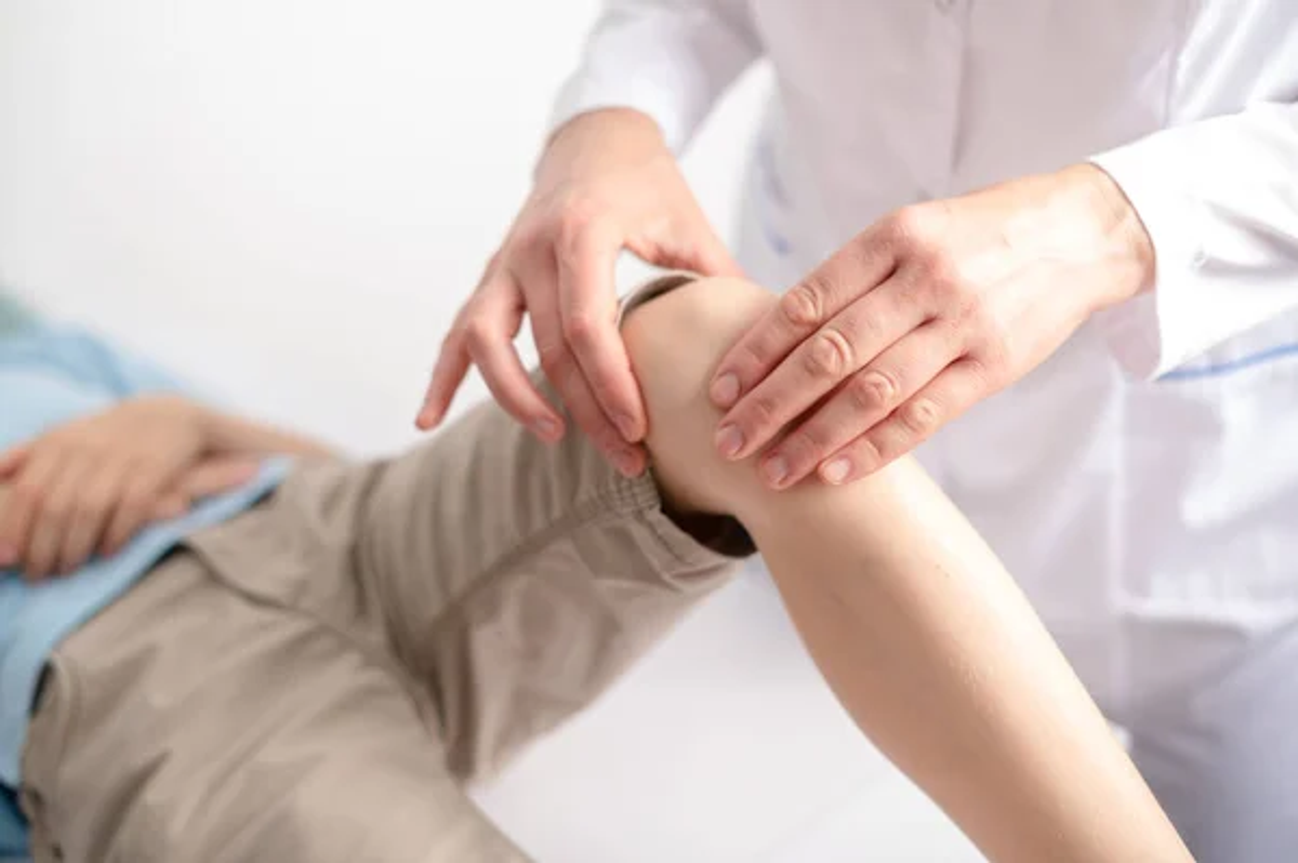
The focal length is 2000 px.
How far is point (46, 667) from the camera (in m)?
0.975
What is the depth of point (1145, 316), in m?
0.864
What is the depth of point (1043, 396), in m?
0.982
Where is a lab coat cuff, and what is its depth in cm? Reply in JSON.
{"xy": [1175, 254], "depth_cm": 84.4}
